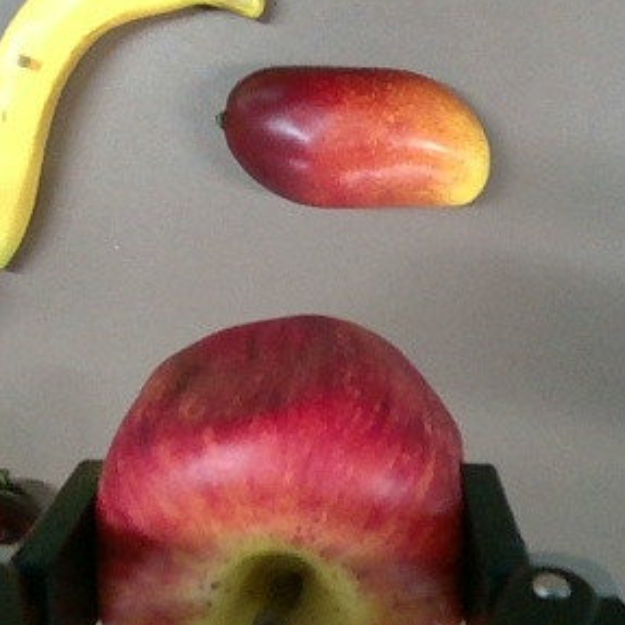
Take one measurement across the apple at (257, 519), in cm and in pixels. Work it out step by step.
Physical span ≈ 6.1 cm
Endpoints: (99, 523), (460, 515)
Span in the image = √((460 − 99)² + (523 − 515)²) = 361 px
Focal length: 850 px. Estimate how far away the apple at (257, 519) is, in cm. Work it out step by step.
Depth = focal length × physical span / span in the image = 850 × 6.1 / 361 = 14.4 cm
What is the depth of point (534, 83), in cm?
41.2
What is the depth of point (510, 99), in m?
0.413
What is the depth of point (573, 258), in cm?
42.2
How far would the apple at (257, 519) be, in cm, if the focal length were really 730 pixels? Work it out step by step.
Depth = focal length × physical span / span in the image = 730 × 6.1 / 361 = 12.3 cm
